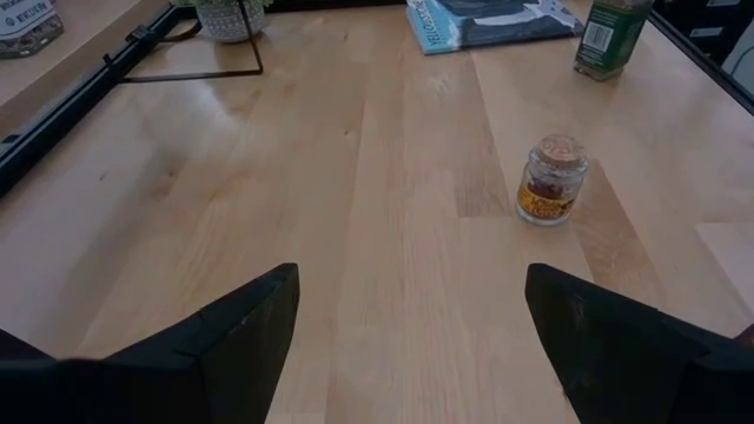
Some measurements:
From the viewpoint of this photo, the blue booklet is 526 millimetres away.
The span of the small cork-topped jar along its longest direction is 66 millimetres.
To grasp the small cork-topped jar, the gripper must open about 37 millimetres.
